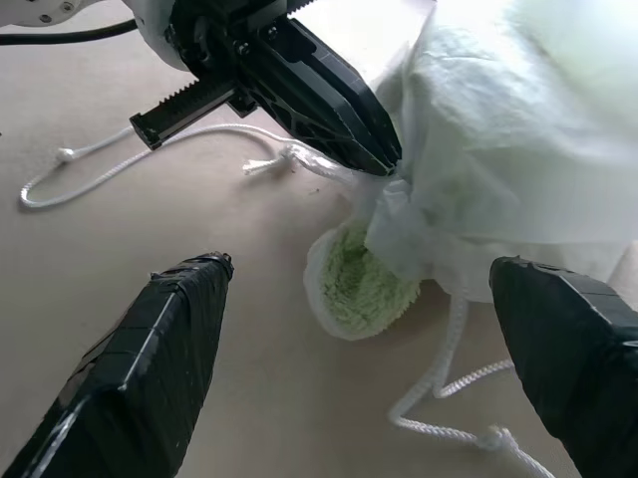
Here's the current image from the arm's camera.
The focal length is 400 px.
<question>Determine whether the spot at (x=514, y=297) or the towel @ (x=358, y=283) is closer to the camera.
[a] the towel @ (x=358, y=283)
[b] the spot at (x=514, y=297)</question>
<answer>[b]</answer>
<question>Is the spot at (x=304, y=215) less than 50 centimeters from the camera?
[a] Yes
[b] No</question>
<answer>[a]</answer>
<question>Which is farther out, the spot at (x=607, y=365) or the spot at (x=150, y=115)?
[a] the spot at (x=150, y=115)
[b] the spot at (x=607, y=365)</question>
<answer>[a]</answer>
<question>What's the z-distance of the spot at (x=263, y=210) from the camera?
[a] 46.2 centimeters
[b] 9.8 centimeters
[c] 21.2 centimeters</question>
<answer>[c]</answer>
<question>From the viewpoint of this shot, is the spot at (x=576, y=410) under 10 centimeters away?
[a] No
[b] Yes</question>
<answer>[b]</answer>
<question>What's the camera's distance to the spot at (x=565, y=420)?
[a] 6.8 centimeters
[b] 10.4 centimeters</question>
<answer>[a]</answer>
